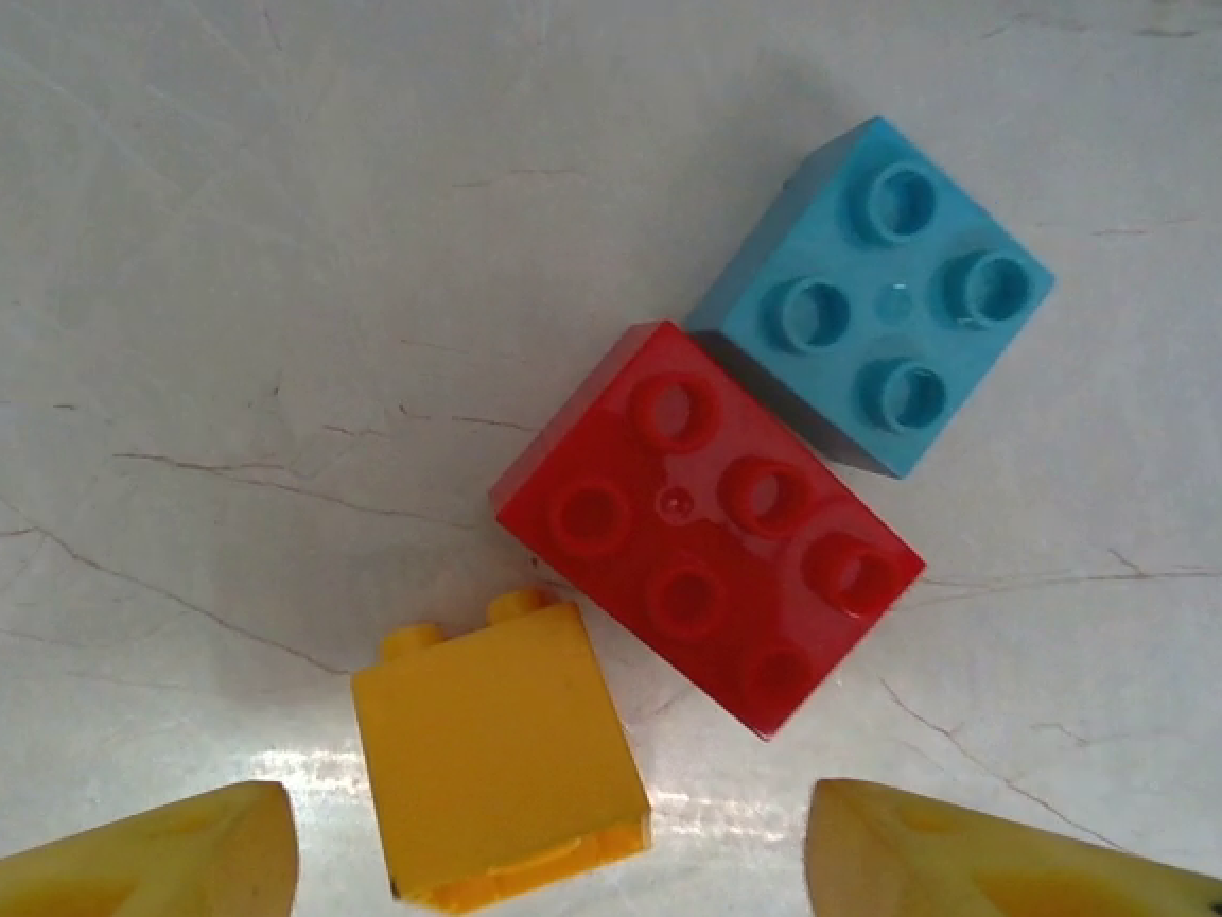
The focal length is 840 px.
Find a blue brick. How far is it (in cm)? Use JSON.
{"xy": [877, 293], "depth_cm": 10.0}
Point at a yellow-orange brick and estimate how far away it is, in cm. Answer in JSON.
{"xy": [501, 777], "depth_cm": 10.0}
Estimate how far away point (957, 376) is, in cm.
10.4
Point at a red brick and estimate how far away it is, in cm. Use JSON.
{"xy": [707, 527], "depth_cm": 10.3}
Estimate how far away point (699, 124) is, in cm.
11.3
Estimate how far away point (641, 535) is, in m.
0.102
